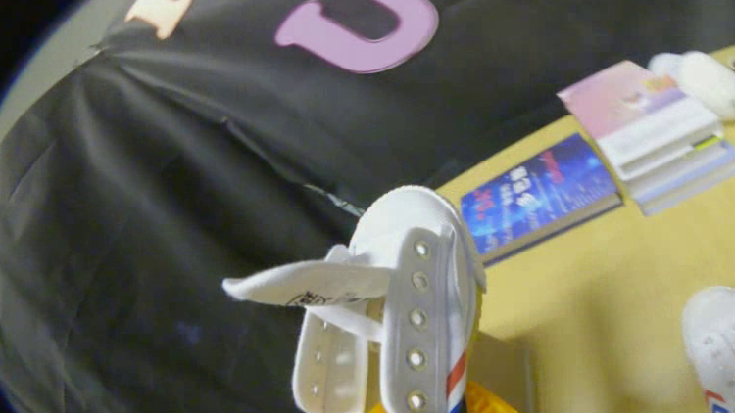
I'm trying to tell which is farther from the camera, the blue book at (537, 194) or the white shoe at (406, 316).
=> That would be the blue book.
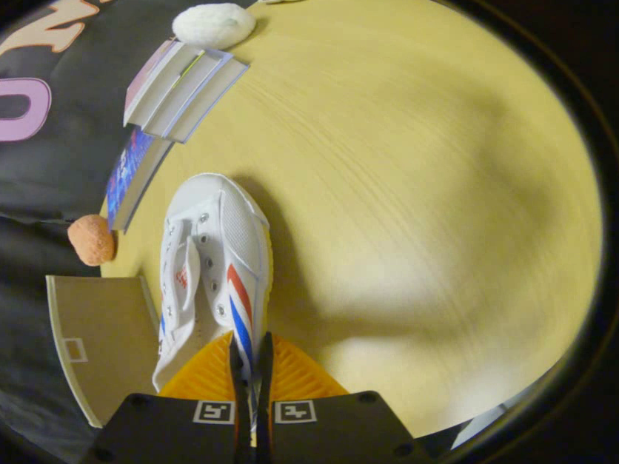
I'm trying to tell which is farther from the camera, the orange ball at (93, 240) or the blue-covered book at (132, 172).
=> That would be the orange ball.
